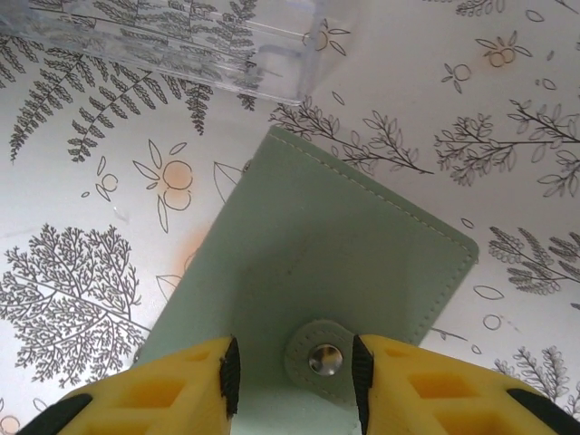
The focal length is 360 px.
How far off are the gripper fingertips from the sage-green card holder located at (314, 257)? (Unit: cm) Answer in JSON.

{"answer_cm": 2.7}

